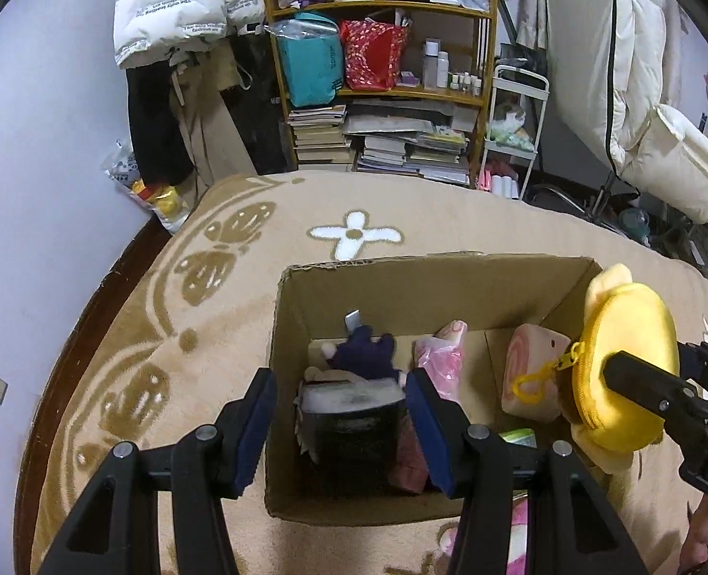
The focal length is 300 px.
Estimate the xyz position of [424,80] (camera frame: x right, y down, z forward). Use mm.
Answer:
(246, -710, 817)

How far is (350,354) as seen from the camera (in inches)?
8.57

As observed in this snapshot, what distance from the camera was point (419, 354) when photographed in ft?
0.742

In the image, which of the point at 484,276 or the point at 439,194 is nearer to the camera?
the point at 484,276

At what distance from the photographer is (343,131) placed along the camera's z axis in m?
0.938

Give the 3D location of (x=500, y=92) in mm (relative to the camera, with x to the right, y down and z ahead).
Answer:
(548, -727, 828)

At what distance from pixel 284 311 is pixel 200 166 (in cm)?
99.0

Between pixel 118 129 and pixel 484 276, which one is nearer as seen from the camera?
pixel 484 276

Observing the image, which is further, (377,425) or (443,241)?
(443,241)

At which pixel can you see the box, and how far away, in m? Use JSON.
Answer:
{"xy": [293, 466], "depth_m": 0.150}

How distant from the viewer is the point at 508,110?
2.690 feet

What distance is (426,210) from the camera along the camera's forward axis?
397mm

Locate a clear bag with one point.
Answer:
(440, 362)

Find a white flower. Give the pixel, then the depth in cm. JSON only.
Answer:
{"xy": [356, 235], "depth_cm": 36.0}

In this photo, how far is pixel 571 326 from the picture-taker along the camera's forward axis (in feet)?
0.698

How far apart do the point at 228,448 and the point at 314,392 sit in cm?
11.8

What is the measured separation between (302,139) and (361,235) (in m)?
0.772

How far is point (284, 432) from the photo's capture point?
0.481 ft

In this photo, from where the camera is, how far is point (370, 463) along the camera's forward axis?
163 mm

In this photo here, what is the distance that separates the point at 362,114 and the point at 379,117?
5.9 cm
